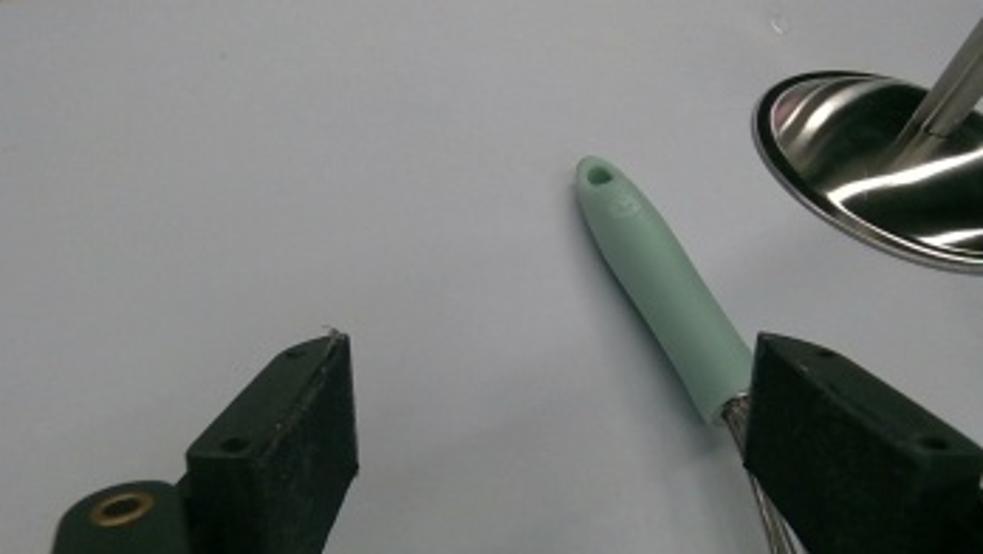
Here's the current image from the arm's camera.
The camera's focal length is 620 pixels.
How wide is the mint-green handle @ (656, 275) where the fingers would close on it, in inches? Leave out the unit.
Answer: 0.8
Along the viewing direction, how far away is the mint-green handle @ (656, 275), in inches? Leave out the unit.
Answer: 8.0
